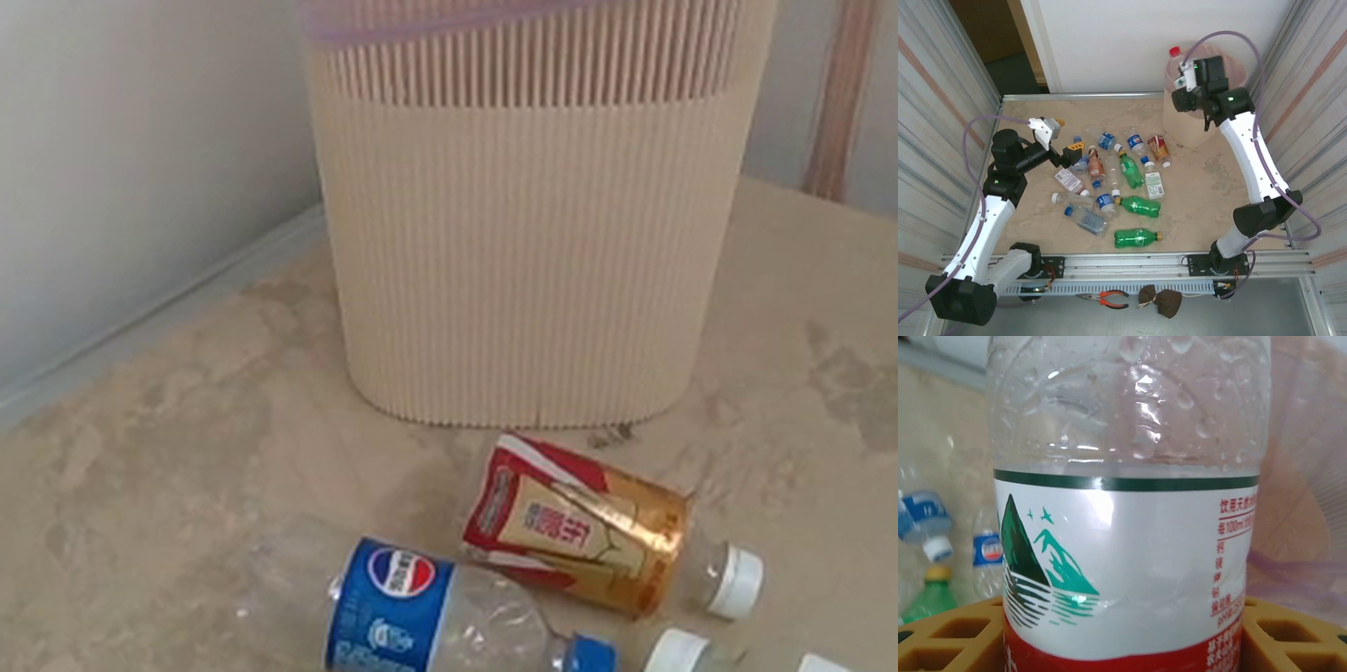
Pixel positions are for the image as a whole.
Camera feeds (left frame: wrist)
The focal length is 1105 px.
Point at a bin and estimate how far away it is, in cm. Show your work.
Position in the image: (529, 168)
Endpoints: (311, 108), (756, 87)
Size in the image = sqrt((756 - 311)**2 + (108 - 87)**2) = 445 px
True size ~ 20.0 cm
Distance from the camera = focal length * true size / size in the image = 1105 * 20.0 / 445 = 49.7 cm
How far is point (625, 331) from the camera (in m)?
0.538
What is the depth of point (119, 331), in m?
0.718
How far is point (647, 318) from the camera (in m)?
0.534
